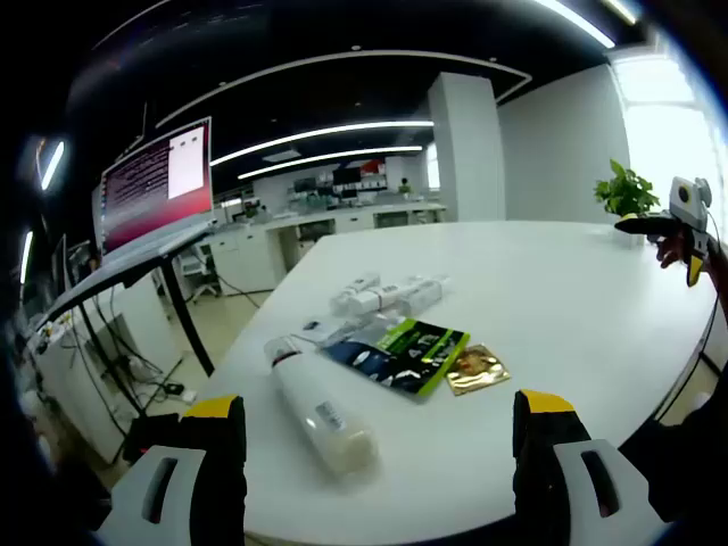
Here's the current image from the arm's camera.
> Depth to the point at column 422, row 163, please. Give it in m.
4.89 meters
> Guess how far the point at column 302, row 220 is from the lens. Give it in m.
2.57 meters
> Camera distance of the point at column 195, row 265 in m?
2.58 meters
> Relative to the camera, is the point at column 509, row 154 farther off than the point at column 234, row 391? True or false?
true
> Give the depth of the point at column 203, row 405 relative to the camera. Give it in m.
0.08 meters
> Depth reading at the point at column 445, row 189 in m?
2.96 meters
